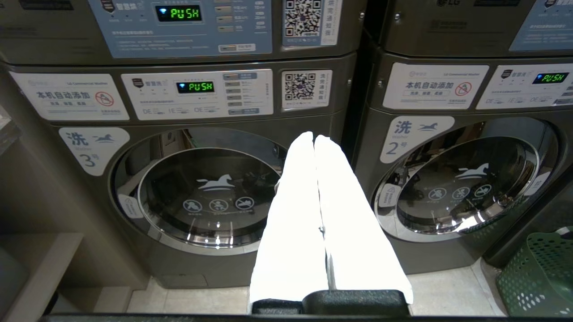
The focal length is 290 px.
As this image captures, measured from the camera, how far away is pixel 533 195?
94.6 centimetres

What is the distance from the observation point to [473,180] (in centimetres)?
87.1

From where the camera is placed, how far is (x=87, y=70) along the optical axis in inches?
20.70

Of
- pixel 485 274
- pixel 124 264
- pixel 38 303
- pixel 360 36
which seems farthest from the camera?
pixel 485 274

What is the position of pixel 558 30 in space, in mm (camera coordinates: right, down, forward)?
(494, -246, 540)

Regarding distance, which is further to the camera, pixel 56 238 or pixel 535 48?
pixel 56 238

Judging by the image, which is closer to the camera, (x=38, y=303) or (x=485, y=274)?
(x=38, y=303)

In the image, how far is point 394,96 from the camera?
2.072 feet

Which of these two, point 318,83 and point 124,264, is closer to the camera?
point 318,83

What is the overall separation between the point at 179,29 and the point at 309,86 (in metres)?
0.258

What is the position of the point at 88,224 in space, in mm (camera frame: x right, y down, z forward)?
(-593, 178, 875)

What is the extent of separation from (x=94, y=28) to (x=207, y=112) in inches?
9.04

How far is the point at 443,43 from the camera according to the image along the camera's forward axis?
547 millimetres

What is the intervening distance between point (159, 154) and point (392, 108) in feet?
1.781

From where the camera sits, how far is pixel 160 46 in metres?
0.504

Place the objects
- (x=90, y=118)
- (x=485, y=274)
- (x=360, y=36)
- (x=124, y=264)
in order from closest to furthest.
(x=360, y=36)
(x=90, y=118)
(x=124, y=264)
(x=485, y=274)

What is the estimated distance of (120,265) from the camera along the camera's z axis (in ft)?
3.499

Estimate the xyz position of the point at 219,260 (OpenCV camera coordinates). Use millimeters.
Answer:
(-243, 342, 1054)

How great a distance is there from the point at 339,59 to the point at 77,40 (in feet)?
1.489

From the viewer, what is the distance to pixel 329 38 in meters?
0.533

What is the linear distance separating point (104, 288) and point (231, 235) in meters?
0.658

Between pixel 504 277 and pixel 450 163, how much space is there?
2.445ft

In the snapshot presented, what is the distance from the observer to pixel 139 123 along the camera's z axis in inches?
24.11
